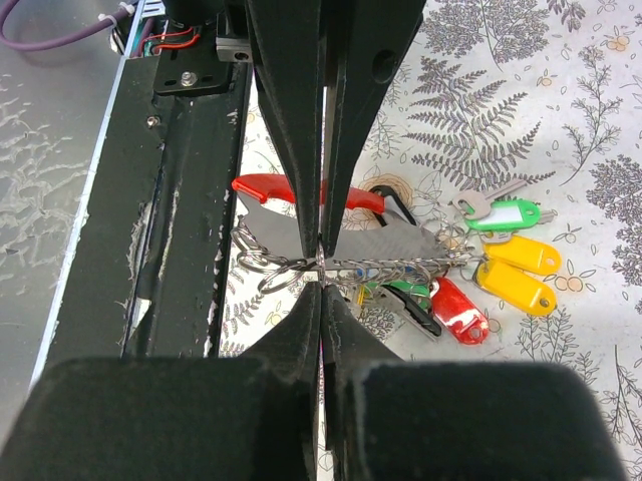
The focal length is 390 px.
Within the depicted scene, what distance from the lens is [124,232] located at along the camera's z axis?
0.988 ft

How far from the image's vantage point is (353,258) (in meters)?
0.193

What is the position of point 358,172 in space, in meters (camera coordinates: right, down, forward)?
(0.025, -0.054, 0.295)

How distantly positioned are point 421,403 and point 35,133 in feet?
1.437

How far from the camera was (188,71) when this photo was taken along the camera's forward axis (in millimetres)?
348

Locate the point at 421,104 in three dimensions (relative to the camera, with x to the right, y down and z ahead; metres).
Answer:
(0.077, -0.111, 0.309)

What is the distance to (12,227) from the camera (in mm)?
319

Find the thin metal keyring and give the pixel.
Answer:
(276, 274)

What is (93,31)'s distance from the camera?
15.23 inches

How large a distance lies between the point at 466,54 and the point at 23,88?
1.366 feet

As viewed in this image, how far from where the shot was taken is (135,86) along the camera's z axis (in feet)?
1.175

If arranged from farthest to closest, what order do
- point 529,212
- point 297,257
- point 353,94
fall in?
point 529,212, point 297,257, point 353,94

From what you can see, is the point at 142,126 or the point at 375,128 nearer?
the point at 375,128

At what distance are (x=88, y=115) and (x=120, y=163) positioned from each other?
7.2 cm

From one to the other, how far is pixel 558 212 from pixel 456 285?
0.086 meters

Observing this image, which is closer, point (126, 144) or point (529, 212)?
point (529, 212)

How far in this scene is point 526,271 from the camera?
25.0 centimetres

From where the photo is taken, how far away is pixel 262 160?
0.312 meters
